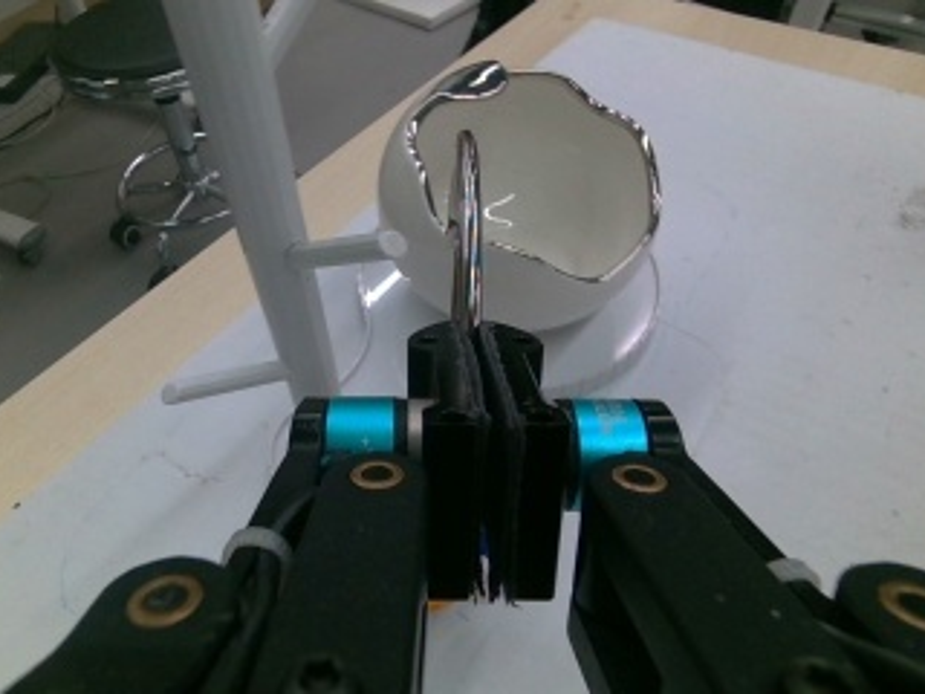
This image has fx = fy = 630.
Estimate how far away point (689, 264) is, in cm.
37.0
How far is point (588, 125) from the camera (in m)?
0.318
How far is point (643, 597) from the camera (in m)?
0.058
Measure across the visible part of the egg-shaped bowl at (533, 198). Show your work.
Actual size ≈ 13.0 cm
Edges: (379, 166), (653, 226)
Size in pixels = √((653 − 379)² + (226 − 166)²) = 280 px
